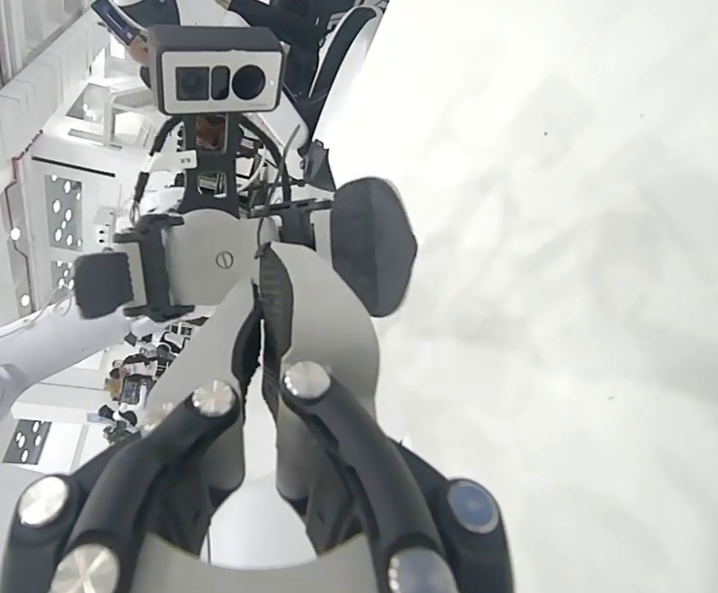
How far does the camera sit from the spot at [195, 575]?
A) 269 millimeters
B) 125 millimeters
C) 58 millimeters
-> C) 58 millimeters
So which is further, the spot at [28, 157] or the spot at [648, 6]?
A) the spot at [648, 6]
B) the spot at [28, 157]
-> B) the spot at [28, 157]
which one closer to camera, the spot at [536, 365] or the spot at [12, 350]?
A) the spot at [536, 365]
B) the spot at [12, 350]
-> A) the spot at [536, 365]
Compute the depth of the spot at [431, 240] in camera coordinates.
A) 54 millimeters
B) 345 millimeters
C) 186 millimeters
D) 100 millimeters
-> B) 345 millimeters
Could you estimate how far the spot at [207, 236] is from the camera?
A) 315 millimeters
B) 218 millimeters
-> B) 218 millimeters
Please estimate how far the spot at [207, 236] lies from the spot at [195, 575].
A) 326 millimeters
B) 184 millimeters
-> B) 184 millimeters
